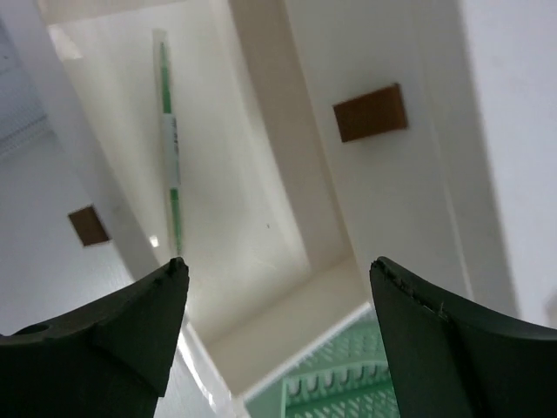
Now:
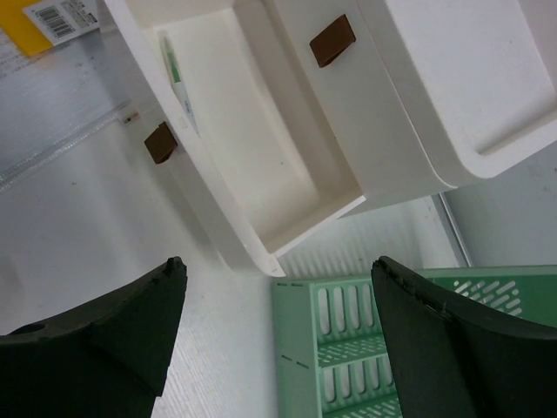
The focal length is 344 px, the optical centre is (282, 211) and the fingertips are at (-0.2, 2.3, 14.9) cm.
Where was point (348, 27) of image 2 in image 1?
[400, 107]
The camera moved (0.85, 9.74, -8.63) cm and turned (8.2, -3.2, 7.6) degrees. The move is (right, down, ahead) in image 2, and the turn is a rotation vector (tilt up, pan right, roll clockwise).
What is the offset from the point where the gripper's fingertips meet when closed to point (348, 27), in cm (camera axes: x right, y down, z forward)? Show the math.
In image 1: (400, 107)
Lens distortion: small
Corrected for the turn = (400, 107) rotated by (-8.2, 3.2, -7.6) degrees = (406, 142)
Shift in y = 142 − 27 = 115 px
Pixels from centre = 142 − 211 = -69 px
Depth = (focal length × move down − pixels from centre × move ahead) / shift = (344 × 9.74 − (-69) × (-8.63)) / 115 = (3350.56 − 595.47) / 115 = 2755.09 / 115 = 24.0 cm
Right of the camera ≈ 4.6 cm
Down from the camera ≈ -13.0 cm
From the fingertips = (right, down, depth) − fingertips = (4.6, -13.0, 24.0) − (-0.2, 2.3, 14.9) = (4.8, -15.3, 9.1) cm
Would the fingertips close on that exact spot? no
